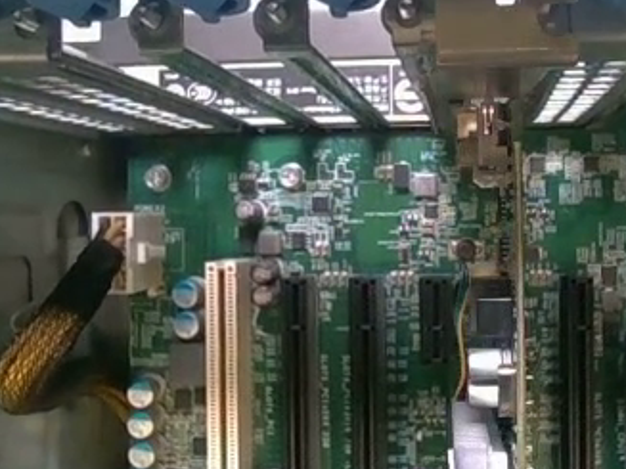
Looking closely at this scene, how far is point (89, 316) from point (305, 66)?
0.270 feet

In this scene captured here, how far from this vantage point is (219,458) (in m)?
0.224

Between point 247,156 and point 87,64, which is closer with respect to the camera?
point 87,64

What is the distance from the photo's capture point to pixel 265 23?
0.119 m

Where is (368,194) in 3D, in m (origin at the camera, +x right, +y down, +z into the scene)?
(0.017, -0.012, 0.226)

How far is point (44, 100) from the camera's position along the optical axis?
16.6 cm

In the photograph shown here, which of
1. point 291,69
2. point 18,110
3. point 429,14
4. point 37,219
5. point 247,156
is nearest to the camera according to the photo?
point 429,14

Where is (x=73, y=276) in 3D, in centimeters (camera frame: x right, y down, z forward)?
(-5.5, 1.0, 18.4)

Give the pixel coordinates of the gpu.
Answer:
(519, 320)

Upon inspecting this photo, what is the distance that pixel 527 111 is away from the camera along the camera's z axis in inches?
6.94

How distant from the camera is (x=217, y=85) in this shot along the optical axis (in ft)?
0.512

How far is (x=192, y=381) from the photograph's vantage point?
0.235 m

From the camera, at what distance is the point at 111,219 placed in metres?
0.219

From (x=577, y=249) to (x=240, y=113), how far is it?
10.3 centimetres

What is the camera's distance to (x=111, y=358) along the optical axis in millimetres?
242

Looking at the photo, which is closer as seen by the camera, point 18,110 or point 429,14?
point 429,14

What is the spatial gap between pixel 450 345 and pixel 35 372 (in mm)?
108

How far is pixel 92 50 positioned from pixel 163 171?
0.101 m
